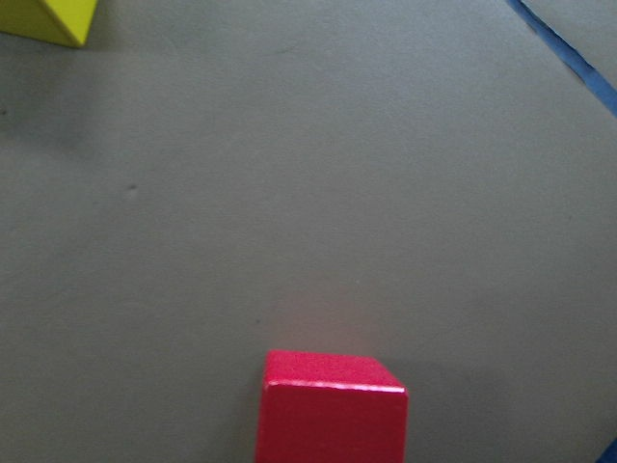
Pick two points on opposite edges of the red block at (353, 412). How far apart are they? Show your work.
Actual size ~ 4.9 cm
Edges: (260, 406), (405, 416)
Size in pixels = sqrt((405 - 260)**2 + (416 - 406)**2) = 145 px
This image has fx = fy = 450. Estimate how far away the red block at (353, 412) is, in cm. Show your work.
Depth = focal length * actual size / size in pixels = 450 * 4.9 / 145 = 15.2 cm
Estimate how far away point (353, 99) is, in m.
0.209
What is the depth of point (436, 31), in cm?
21.5
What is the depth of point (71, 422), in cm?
18.8
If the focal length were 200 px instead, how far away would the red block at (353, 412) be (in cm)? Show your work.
Depth = focal length * actual size / size in pixels = 200 * 4.9 / 145 = 6.8 cm
